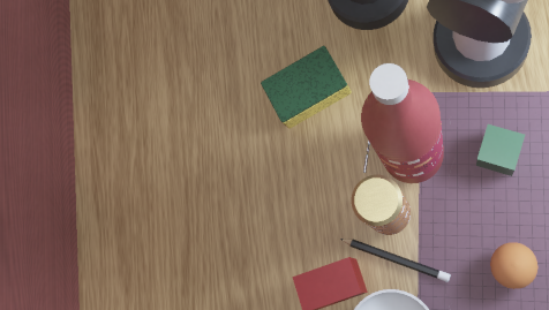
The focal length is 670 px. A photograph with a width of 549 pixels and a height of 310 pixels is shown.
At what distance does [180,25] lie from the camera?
928 millimetres

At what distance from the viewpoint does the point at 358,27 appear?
846mm

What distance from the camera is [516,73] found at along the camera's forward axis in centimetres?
78.7

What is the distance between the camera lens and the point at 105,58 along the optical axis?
94.9 centimetres

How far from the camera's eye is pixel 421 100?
1.951 feet

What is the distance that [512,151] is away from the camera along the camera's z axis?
2.414 ft

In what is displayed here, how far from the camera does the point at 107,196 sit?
0.91m

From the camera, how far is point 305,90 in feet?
2.69
